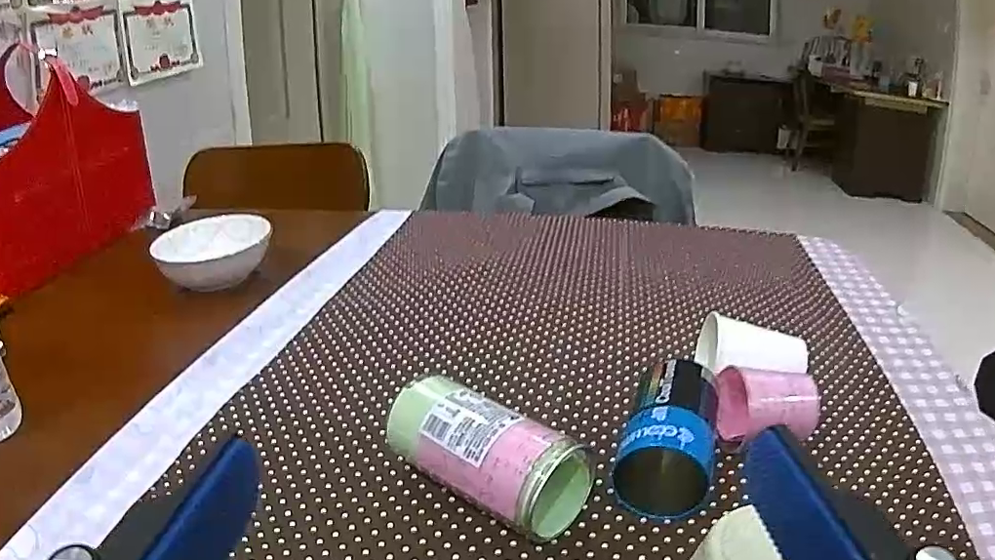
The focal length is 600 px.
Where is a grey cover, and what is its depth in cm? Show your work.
Pixel: (557, 174)
Edge pixels: (433, 166), (692, 180)
Size in pixels = sqrt((692 - 433)^2 + (180 - 166)^2) = 259 px
Physical size: about 49.8 cm
Depth = focal length * physical size / size in pixels = 600 * 49.8 / 259 = 115.4 cm
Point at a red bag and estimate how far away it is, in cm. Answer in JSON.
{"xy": [40, 189], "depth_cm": 70.6}
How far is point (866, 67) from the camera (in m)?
4.085
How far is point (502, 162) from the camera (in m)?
1.135
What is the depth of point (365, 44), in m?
2.330
